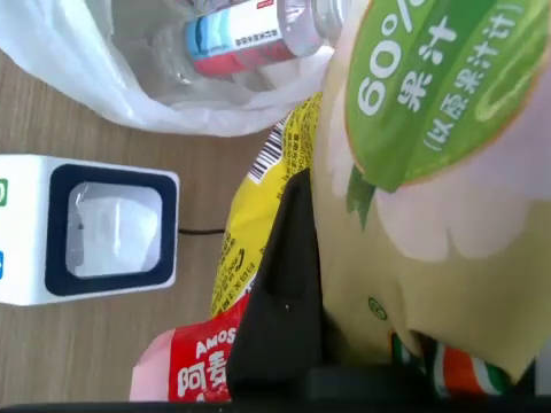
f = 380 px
Prompt: Depth reading at point <22, 314>?
1. 27.7 centimeters
2. 13.1 centimeters
Response: 1. 27.7 centimeters

Prompt: Please estimate how far point <22, 314> lies from point <71, 309>.
1. 3.4 centimeters
2. 1.0 centimeters
3. 1.8 centimeters
Response: 1. 3.4 centimeters

Prompt: Work out how far point <271, 84> is from point <301, 216>.
1. 16.1 centimeters
2. 32.5 centimeters
Response: 2. 32.5 centimeters

Prompt: Next, the distance between point <31, 52> and point <349, 328>.
1. 41.0 centimeters
2. 27.6 centimeters
Response: 2. 27.6 centimeters

Prompt: distance camera point <209, 171>
1. 19.9 centimeters
2. 87.1 centimeters
3. 182.2 centimeters
4. 41.7 centimeters
Response: 4. 41.7 centimeters

Prompt: For this image, determine the depth of point <301, 216>.
1. 8.9 centimeters
2. 5.5 centimeters
Response: 1. 8.9 centimeters

